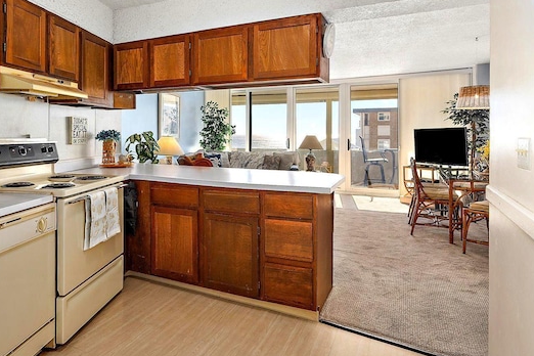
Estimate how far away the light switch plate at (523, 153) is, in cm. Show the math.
Endpoints: (523, 137), (523, 169)
Physical size ≈ 12.1 cm
Size in pixels = 169 − 137 = 32 px
Focal length ≈ 330 px
Distance = focal length × physical size ÷ size in pixels = 330 × 12.1 ÷ 32 = 124.8 cm
